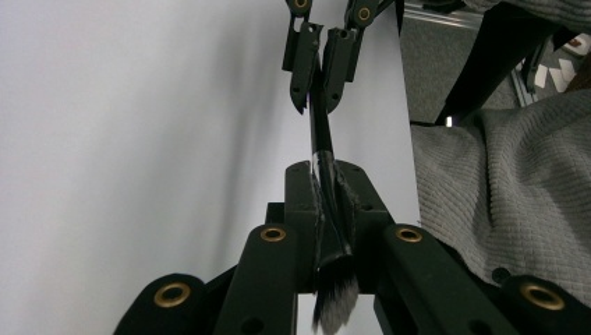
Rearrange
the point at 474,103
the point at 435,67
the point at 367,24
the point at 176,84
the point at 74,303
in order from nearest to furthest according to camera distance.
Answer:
the point at 367,24 → the point at 74,303 → the point at 176,84 → the point at 474,103 → the point at 435,67

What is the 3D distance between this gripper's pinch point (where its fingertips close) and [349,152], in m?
0.128

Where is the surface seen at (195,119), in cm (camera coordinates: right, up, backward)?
(-7.5, 3.6, -23.1)

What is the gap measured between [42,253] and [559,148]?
1.423 ft

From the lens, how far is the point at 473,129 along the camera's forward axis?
36.5cm

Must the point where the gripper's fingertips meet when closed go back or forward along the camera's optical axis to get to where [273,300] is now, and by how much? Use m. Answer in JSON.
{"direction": "back", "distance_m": 0.058}

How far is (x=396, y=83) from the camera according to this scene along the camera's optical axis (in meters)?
0.269

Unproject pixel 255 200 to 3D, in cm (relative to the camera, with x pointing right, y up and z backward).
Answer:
(-2.7, -2.3, -21.1)

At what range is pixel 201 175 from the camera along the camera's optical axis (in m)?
0.214

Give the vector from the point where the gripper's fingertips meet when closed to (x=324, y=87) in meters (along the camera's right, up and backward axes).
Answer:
(0.004, 0.047, -0.040)

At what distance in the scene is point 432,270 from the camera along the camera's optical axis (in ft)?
0.200

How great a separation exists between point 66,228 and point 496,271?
1.138 ft

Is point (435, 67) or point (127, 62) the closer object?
point (127, 62)

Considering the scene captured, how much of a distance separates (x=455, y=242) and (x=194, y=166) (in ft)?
0.801

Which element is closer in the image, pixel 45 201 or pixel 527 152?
pixel 45 201

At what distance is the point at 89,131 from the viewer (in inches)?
8.55

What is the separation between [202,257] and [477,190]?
0.276m

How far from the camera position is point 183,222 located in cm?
19.9

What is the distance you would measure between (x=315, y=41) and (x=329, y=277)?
0.346 feet

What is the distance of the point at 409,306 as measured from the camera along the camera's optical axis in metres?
0.060

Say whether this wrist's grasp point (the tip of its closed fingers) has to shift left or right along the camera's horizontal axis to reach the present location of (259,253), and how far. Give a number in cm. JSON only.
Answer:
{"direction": "left", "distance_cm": 1.8}

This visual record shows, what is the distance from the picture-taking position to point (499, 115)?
35.3 centimetres

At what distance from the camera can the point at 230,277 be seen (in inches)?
2.78

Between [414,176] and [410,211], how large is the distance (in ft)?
0.095

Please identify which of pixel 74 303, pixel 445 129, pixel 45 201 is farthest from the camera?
pixel 445 129

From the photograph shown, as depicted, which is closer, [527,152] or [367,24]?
[367,24]

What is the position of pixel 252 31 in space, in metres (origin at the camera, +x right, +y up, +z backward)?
(-0.037, 0.124, -0.274)
